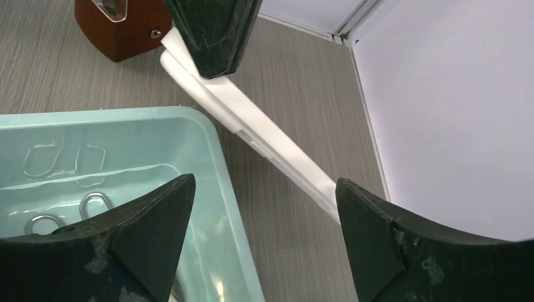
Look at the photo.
1. Compared with the jaws, is the pale teal tub at x=114, y=152 on the left or the right?
A. right B. left
B. left
2. Current distance from fingertips to the lid at x=216, y=94?
A. 80 mm B. 54 mm
B. 54 mm
3. Still short of the pale teal tub at x=114, y=152 after the jaws advance 50 mm straight ahead?
A. No B. Yes
B. Yes
